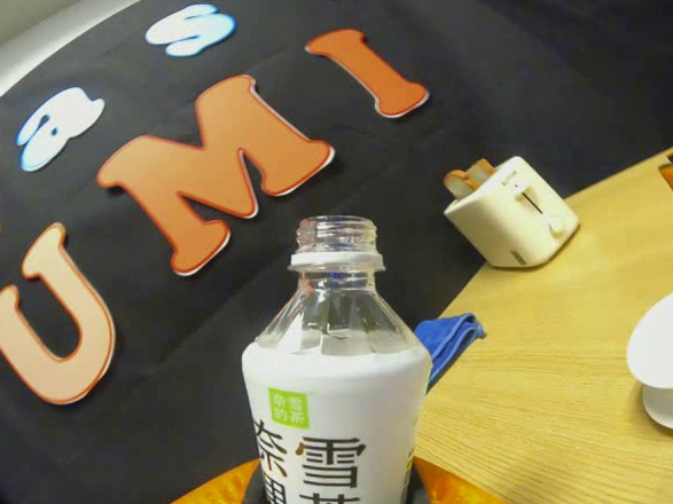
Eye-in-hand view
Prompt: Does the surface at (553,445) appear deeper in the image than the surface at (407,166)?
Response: No.

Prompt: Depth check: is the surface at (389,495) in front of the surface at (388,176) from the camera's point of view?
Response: Yes.

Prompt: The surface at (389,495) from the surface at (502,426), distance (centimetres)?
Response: About 27.1 cm.

